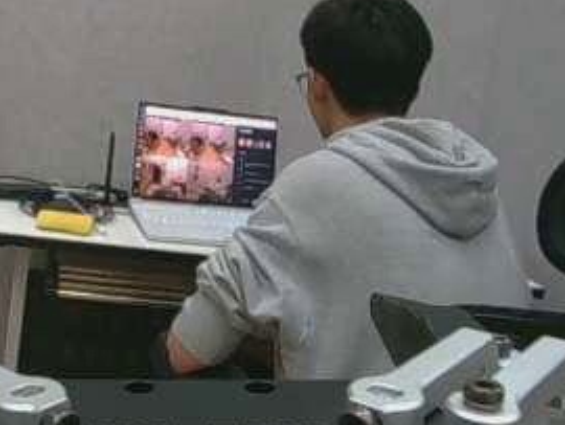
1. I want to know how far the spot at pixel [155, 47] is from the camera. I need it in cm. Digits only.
201
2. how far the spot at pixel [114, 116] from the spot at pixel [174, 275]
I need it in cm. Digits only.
52
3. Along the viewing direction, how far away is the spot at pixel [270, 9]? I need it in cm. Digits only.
206
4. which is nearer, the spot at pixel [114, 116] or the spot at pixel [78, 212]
spot at pixel [78, 212]
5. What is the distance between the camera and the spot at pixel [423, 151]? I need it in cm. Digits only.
115
